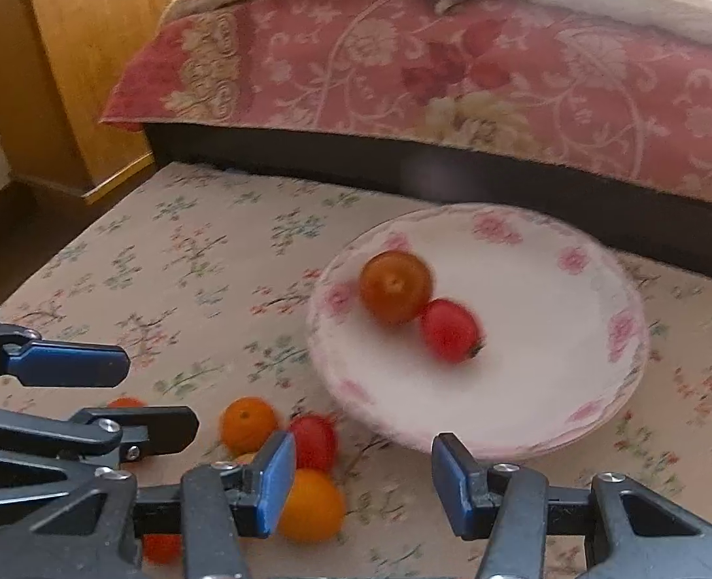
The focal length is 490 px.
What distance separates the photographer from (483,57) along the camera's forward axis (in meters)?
0.300

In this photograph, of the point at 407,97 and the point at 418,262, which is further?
the point at 407,97

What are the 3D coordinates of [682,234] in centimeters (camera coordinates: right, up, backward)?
(22.3, 4.2, -27.9)

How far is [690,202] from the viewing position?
0.264m

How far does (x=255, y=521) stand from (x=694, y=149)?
0.313m

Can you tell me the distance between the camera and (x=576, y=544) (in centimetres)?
17.5

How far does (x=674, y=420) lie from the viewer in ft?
0.686

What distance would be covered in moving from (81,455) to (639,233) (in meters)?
0.339

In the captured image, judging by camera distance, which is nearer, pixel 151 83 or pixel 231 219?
pixel 231 219

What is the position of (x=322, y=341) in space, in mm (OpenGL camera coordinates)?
(-17, -26, -245)

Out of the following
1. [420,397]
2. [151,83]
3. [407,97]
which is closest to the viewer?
[420,397]

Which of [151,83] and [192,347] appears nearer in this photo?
[192,347]

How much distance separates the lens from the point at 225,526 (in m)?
0.070

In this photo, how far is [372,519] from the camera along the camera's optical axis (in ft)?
0.661

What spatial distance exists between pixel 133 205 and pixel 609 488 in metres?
0.460

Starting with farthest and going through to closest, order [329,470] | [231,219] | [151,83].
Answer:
1. [151,83]
2. [231,219]
3. [329,470]

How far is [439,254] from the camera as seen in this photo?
307 millimetres

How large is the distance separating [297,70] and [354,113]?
0.065m

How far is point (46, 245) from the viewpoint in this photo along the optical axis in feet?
2.988

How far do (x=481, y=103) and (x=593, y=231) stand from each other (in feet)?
0.389

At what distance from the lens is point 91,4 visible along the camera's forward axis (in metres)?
0.638

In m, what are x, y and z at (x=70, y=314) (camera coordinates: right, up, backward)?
(-0.220, -0.015, -0.330)

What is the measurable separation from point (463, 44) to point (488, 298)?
0.581 ft
